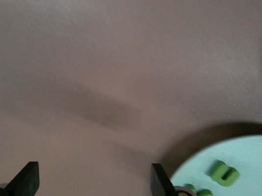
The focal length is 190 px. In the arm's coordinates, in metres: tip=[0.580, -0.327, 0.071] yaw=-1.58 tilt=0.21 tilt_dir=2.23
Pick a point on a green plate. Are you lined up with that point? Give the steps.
Green plate: pixel (243, 152)
Going straight down, the gripper lands at: (108, 137)
Offset right in the picture ≈ 0.149 m
Offset up in the picture ≈ -0.007 m
Picture right, in the arm's axes = (cos(yaw), sin(yaw)) = (cos(-1.58), sin(-1.58)) = (-0.009, -1.000)
Picture up, in the arm's axes = (-sin(yaw), cos(yaw)) = (1.000, -0.009)
Move = offset right · picture right + offset up · picture up = 0.149 · (-0.009, -1.000) + (-0.007) · (1.000, -0.009) = (-0.008, -0.149) m
New position = tip + move = (0.580, -0.327) + (-0.008, -0.149) = (0.572, -0.476) m
Distance to move = √((-0.008)² + (-0.149)²) = 0.149 m
Lined up (within 0.02 m)? 0.149 ≥ 0.02, so no
